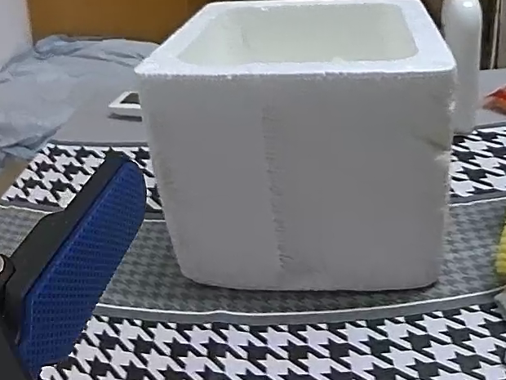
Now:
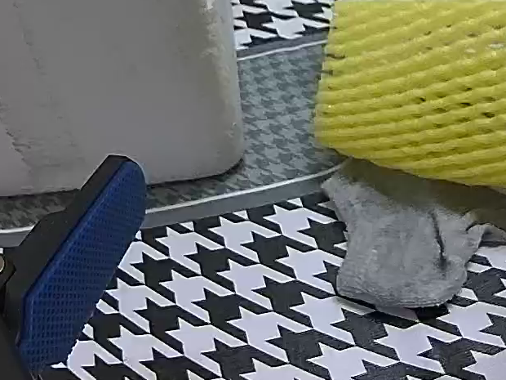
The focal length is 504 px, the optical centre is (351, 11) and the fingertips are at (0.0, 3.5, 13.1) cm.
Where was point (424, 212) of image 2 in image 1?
out of view
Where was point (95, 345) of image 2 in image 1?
out of view
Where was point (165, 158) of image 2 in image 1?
[385, 274]
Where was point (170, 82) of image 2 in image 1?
[411, 226]
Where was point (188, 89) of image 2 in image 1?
[418, 232]
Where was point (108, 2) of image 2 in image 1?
[386, 174]
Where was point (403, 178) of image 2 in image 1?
out of view
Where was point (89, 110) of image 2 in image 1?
[341, 237]
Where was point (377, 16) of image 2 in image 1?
out of view
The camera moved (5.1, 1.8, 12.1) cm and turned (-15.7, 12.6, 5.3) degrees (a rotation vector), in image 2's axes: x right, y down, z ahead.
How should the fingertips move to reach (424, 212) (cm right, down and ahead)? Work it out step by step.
Same point in image 1: out of view, so can't triangulate
Estimated depth ~ 19.2 cm
Right of the camera ~ 3.0 cm
Down from the camera ~ 8.1 cm
From the fingertips = (right, down, depth) - fingertips = (3.0, 8.1, 19.2) - (0.0, 3.5, 13.1) = (3.0, 4.6, 6.1) cm
Is that point where the fingertips would close? no
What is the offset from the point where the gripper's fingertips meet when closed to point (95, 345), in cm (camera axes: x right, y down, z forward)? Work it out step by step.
Same point in image 1: out of view, so can't triangulate
Estimated depth ~ 14.3 cm
Right of the camera ~ -9.8 cm
Down from the camera ~ 12.8 cm
From the fingertips = (right, down, depth) - fingertips = (-9.8, 12.8, 14.3) - (0.0, 3.5, 13.1) = (-9.8, 9.3, 1.2) cm
Is that point where the fingertips would close? no
